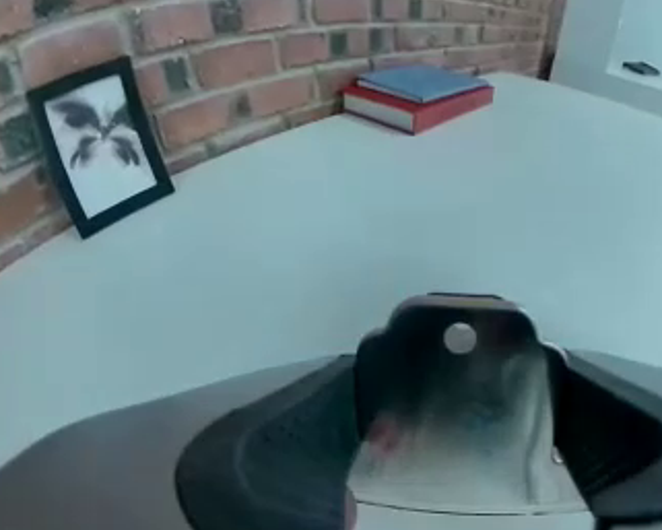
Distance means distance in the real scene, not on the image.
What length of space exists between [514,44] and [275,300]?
109.5cm

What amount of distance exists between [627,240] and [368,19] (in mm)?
511

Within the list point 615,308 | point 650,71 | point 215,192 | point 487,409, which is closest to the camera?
point 487,409

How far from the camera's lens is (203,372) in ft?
0.663

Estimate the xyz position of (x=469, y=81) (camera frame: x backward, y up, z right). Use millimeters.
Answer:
(-460, 334, 229)

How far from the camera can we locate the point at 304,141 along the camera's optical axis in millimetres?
423

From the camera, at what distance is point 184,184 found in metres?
0.372

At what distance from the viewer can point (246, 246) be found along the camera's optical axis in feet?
0.915

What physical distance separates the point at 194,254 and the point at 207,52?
0.243m

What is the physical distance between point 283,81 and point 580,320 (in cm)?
45.9

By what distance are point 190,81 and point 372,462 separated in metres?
0.412

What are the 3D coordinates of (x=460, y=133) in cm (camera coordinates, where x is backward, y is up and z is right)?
(-39.7, 19.3, 17.9)

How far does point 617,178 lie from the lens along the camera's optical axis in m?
0.262

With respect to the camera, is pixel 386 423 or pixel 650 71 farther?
pixel 650 71

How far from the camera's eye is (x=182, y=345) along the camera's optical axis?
0.218m

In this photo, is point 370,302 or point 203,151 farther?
point 203,151

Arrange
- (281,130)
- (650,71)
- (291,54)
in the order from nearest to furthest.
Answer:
(291,54), (281,130), (650,71)

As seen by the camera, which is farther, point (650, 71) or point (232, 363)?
point (650, 71)

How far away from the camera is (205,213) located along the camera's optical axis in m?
0.323

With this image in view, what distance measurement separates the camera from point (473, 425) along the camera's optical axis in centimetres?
7.8

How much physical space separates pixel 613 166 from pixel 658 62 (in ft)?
7.224

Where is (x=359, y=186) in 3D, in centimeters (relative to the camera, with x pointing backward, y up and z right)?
(-32.3, 8.1, 2.7)

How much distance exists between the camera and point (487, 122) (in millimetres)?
418
